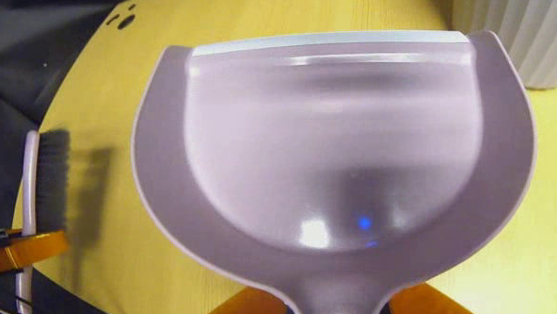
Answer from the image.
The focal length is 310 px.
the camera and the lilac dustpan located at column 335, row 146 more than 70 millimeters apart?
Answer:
yes
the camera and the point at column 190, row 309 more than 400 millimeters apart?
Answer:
no
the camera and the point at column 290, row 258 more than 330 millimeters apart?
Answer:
no
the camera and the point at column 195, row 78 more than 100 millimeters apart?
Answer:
yes
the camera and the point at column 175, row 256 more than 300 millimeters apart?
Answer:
no
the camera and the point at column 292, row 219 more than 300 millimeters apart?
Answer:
no
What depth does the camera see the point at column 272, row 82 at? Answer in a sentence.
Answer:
The estimated depth of the point at column 272, row 82 from the camera is 162 millimeters.
